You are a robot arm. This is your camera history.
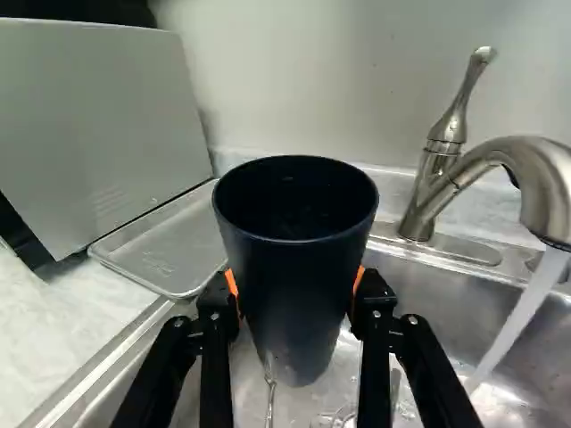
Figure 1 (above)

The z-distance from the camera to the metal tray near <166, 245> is 38.9 centimeters.
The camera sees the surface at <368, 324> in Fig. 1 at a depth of 11.7 centimeters.
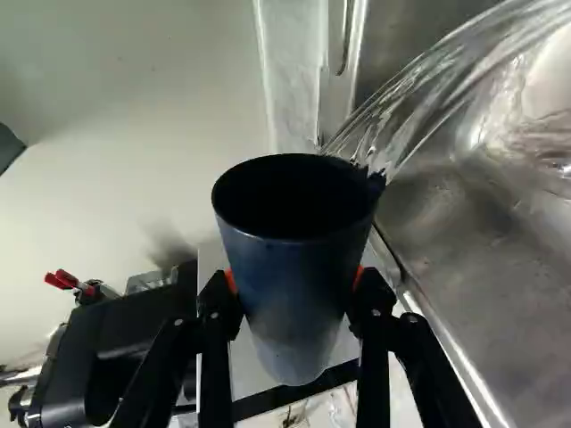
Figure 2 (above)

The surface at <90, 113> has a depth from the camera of 34.8 centimeters.
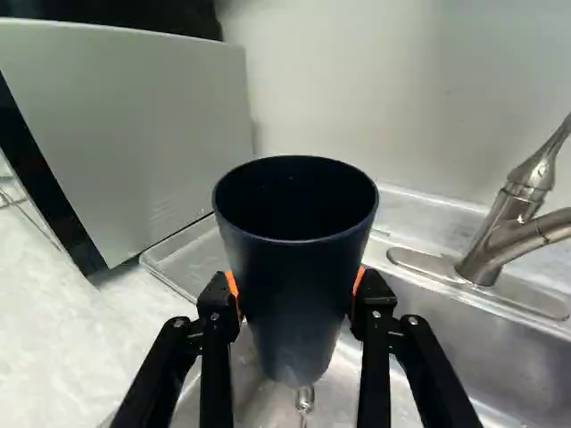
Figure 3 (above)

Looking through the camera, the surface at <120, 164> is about 28.5 centimeters away.
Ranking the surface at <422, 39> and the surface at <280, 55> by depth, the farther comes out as the surface at <280, 55>.
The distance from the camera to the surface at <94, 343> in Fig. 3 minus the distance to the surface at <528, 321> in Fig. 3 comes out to -3.9 centimeters.
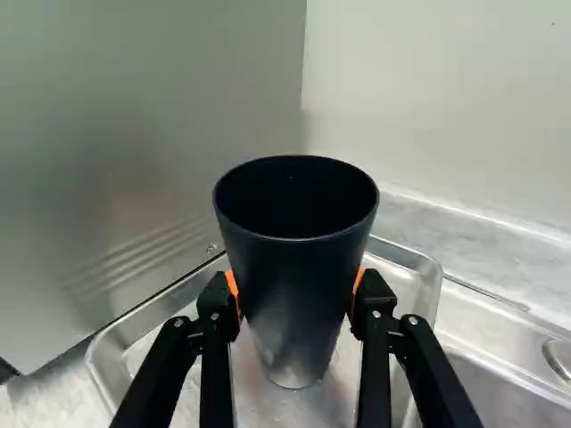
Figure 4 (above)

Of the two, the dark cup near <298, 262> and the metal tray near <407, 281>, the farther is the metal tray.
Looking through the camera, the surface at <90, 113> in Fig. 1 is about 30.3 centimeters away.
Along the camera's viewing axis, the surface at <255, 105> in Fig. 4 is 23.2 centimeters out.
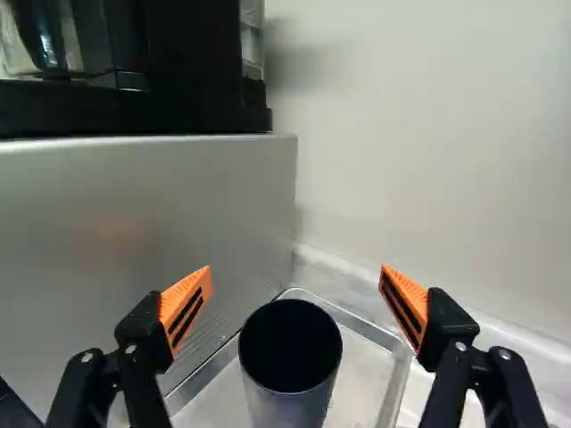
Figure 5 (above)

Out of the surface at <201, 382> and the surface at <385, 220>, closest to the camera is the surface at <201, 382>.
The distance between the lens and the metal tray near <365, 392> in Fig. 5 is 29.6 centimeters.
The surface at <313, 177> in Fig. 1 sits 14.4 centimeters from the camera.
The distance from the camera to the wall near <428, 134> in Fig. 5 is 29.1 centimeters.
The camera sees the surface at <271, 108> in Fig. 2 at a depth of 39.8 centimeters.
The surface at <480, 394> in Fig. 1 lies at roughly 35.0 centimeters from the camera.
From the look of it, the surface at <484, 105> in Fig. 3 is 32.4 centimeters from the camera.
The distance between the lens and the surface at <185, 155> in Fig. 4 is 18.9 centimeters.
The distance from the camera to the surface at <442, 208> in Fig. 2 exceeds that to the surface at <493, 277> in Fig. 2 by 6.4 centimeters.
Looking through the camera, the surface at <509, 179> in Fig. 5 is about 25.8 centimeters away.
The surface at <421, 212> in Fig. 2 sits 29.4 centimeters from the camera.
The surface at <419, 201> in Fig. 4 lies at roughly 30.1 centimeters from the camera.
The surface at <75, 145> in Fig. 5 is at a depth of 13.6 centimeters.
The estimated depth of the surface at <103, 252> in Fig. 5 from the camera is 16.3 centimeters.
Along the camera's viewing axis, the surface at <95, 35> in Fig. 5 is 17.5 centimeters out.
